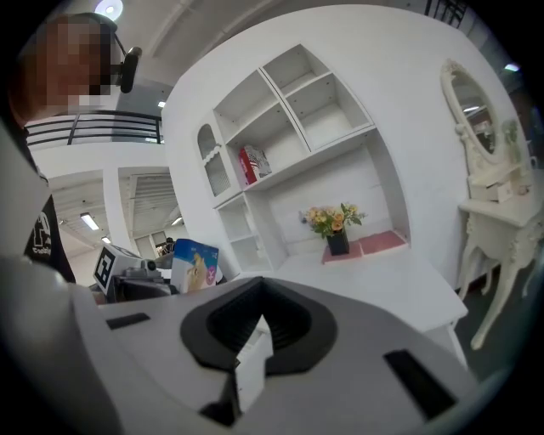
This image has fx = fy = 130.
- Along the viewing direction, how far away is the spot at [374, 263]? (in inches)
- Approximately 16.3 inches.
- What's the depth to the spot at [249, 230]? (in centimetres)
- Roughly 105.9 centimetres.
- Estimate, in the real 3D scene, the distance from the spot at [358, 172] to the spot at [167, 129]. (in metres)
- ~2.635 metres
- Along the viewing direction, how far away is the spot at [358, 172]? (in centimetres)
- 60.0 centimetres from the camera.
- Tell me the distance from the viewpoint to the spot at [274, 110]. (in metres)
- It's about 0.553 metres away.
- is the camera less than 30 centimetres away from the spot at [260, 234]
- Nope
